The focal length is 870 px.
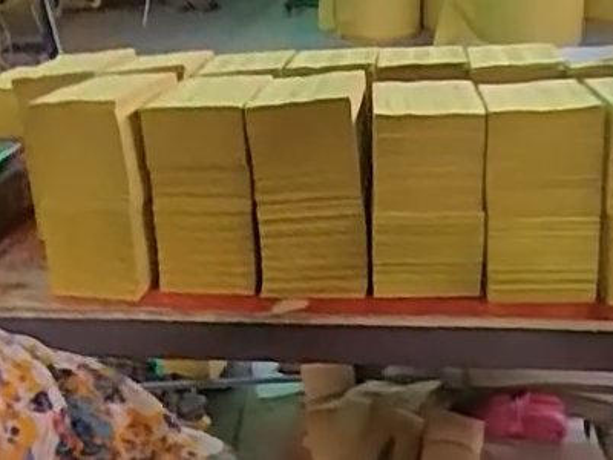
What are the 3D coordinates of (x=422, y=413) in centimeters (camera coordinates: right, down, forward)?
(17.2, 27.3, 128.8)

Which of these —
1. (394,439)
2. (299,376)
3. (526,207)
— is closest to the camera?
(526,207)

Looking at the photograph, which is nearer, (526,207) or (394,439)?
(526,207)

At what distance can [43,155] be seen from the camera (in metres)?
1.012

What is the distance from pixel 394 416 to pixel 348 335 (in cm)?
42.5

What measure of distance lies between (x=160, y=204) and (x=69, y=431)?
2.102ft

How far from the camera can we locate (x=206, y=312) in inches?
37.23

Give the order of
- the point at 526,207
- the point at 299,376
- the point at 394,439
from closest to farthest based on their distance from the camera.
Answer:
the point at 526,207 → the point at 394,439 → the point at 299,376

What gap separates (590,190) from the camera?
2.931 ft

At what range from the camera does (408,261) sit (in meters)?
0.938

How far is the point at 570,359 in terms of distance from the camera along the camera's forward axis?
0.915 m

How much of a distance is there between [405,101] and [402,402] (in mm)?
576

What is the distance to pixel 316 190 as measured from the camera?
92.3 centimetres

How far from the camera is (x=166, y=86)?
1.033m

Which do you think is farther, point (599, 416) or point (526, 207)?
point (599, 416)

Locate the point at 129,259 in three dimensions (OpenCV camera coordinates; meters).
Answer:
(-0.195, 0.033, 0.959)

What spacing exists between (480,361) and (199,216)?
0.345m

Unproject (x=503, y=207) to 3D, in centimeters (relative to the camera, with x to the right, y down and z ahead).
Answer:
(20.8, -2.3, 91.0)

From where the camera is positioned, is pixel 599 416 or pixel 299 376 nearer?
pixel 599 416

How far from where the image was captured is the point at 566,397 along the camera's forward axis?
1333 millimetres

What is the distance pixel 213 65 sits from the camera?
1.077 metres

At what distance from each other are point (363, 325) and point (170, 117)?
30.4cm

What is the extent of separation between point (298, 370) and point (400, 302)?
658mm
